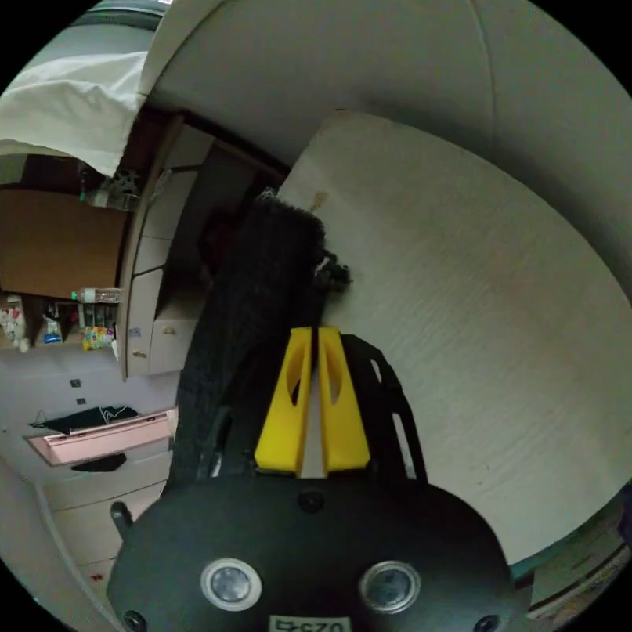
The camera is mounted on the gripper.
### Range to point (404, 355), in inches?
Looks like 5 in.

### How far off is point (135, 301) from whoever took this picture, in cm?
Point (135, 301) sits about 68 cm away.

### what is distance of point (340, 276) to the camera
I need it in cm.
Depth: 16 cm.

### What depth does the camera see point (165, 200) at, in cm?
The camera is 56 cm from point (165, 200).

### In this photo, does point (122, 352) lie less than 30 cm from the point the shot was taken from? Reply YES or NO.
NO

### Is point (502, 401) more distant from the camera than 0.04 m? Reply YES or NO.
YES

